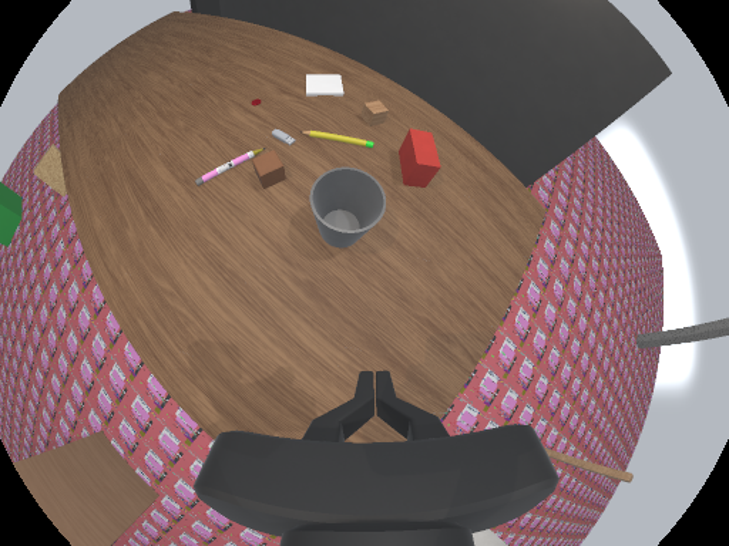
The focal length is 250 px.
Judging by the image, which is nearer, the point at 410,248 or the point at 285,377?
the point at 285,377

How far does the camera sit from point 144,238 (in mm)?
265

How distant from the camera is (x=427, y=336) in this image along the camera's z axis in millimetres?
315

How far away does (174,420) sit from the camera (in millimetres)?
737

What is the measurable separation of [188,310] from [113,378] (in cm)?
119.2

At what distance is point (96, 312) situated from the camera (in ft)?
2.411

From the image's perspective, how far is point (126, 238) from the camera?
10.11 inches

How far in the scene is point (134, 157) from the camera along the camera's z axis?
28.4 cm

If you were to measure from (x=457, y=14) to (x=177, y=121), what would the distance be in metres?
0.713

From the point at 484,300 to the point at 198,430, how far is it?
46.28 inches

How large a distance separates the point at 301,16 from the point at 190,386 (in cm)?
119.9

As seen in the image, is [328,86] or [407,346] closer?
[407,346]

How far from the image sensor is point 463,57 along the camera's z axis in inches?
18.47

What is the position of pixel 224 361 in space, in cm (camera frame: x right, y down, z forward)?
(-17.1, 10.9, 25.7)

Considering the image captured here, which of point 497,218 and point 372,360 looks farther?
point 497,218

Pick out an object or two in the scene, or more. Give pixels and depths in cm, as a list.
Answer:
- cube (269, 169): 29.0 cm
- cup (346, 205): 31.9 cm
- pen (227, 167): 30.6 cm
- block (419, 158): 31.2 cm
- tile (323, 86): 38.3 cm
- plug (282, 137): 33.3 cm

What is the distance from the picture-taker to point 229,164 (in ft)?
1.006

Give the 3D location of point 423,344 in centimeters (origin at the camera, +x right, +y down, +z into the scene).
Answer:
(7.7, 9.4, 31.1)
